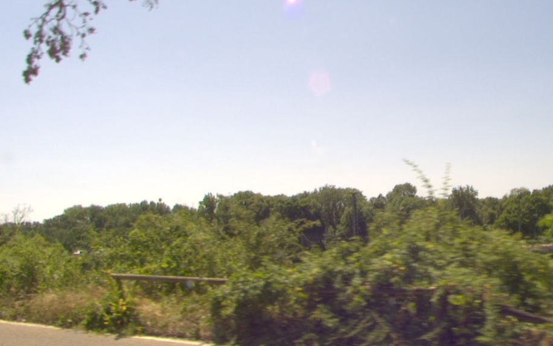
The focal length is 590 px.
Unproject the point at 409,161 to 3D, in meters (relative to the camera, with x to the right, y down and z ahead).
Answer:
(1.65, -0.15, 7.20)

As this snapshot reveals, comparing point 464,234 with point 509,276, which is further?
point 464,234

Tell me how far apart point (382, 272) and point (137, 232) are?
246 inches

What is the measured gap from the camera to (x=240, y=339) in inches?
290

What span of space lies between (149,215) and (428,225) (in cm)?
615

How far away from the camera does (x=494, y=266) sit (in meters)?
6.08

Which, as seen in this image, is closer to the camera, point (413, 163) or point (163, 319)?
point (413, 163)

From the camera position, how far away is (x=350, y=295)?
259 inches

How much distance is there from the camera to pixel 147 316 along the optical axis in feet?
28.7

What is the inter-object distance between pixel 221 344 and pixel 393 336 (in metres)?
2.37

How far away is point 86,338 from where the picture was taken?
8517 millimetres

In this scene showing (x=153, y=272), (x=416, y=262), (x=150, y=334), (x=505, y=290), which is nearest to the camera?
(x=505, y=290)

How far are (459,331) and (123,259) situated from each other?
7087mm

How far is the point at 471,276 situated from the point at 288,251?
5.02 metres

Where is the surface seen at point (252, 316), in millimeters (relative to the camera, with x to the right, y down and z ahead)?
(-302, 1743, 7502)

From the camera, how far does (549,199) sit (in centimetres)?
645

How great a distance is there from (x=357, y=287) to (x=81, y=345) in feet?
12.5

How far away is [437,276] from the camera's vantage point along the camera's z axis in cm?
600

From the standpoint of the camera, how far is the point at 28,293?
35.8ft

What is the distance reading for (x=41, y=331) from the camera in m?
9.24

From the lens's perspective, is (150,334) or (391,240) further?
(150,334)

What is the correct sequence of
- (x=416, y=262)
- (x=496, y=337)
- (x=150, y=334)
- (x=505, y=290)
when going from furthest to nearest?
(x=150, y=334), (x=416, y=262), (x=505, y=290), (x=496, y=337)

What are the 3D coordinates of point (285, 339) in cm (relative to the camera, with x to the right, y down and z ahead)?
(10, 191, 700)
